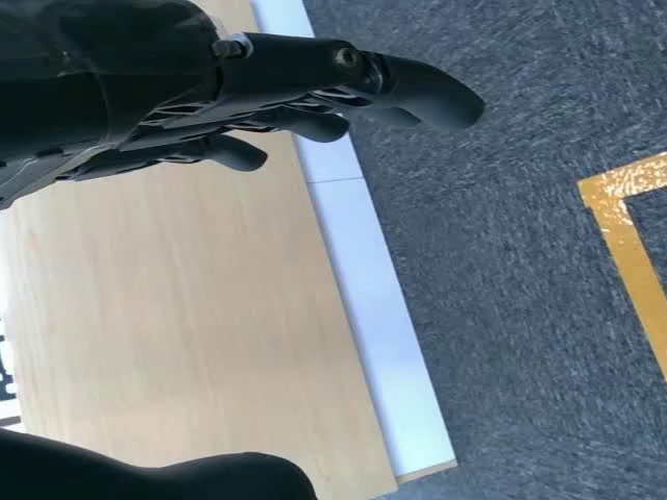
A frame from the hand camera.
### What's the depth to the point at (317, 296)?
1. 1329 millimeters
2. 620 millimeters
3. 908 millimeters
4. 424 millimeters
3

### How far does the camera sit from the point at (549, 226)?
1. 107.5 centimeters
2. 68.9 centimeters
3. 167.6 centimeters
2

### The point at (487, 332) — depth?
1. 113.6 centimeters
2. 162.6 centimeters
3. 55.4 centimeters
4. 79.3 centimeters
4

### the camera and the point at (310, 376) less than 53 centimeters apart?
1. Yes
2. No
2

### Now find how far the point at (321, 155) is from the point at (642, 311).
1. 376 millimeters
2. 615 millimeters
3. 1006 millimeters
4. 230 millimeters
2

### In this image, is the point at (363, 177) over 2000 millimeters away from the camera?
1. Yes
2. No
2

